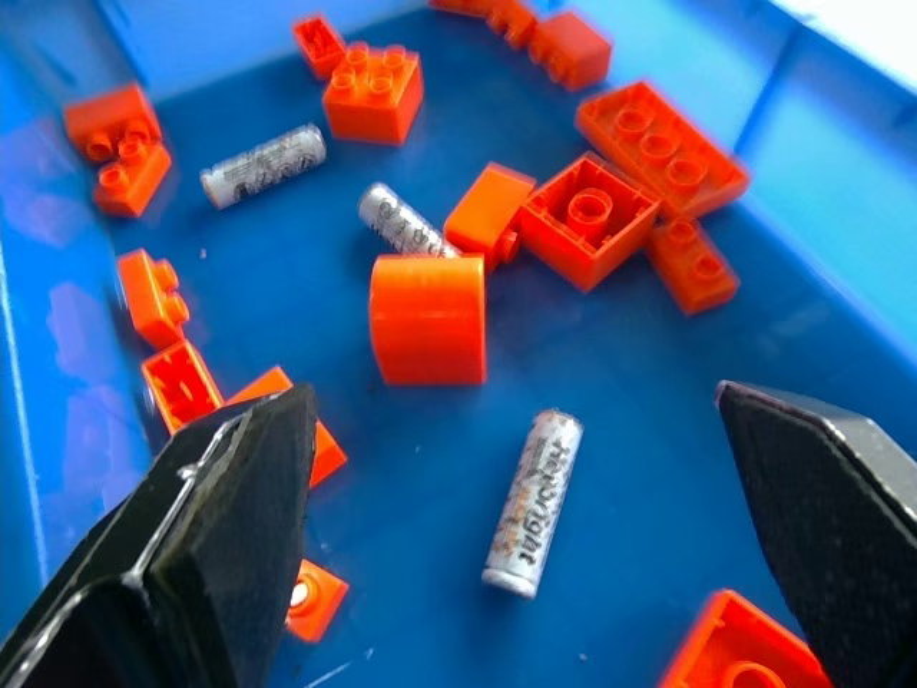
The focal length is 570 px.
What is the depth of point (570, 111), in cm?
22.6
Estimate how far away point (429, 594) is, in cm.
14.2
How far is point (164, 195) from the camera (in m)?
0.217
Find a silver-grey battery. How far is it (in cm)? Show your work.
Pixel: (520, 545)
Endpoints: (507, 590), (561, 413)
Apparent size = √((561 - 507)² + (590 - 413)²) = 185 px
True size ≈ 4.7 cm
Distance from the camera = focal length × true size / apparent size = 570 × 4.7 / 185 = 14.5 cm
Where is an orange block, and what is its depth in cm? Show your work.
Pixel: (374, 93)
Endpoints: (328, 86), (422, 99)
Apparent size = √((422 - 328)² + (99 - 86)²) = 95 px
True size ≈ 3.8 cm
Distance from the camera = focal length × true size / apparent size = 570 × 3.8 / 95 = 22.8 cm
